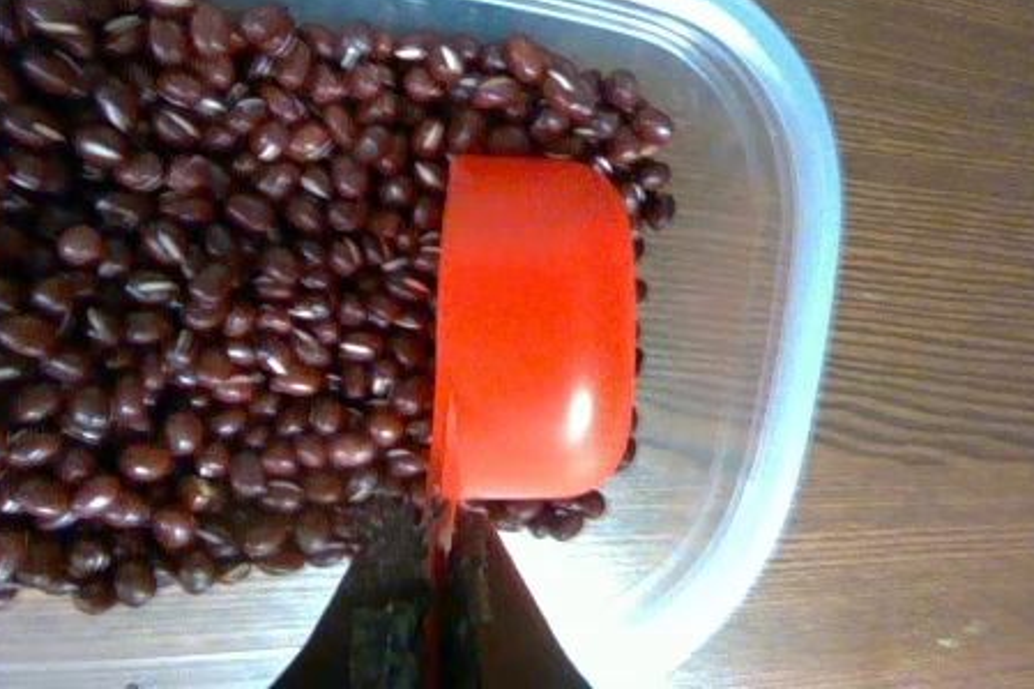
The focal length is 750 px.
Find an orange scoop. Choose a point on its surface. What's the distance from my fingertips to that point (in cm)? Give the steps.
Where the fingertips would meet: at (443, 547), depth ≈ 9.5 cm
Orange scoop: at (535, 298), depth ≈ 10.5 cm
Forward = object depth - fingertip depth = 10.5 - 9.5 = 1.0 cm
Right of the fingertips ≈ 1.3 cm
Down from the fingertips ≈ -3.1 cm
Straight-line distance = √(forward² + right² + down²) = √(1.0² + 1.3² + (-3.1)²) = 3.5 cm
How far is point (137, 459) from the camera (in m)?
0.11
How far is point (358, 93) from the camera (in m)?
0.12
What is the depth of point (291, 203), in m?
0.12
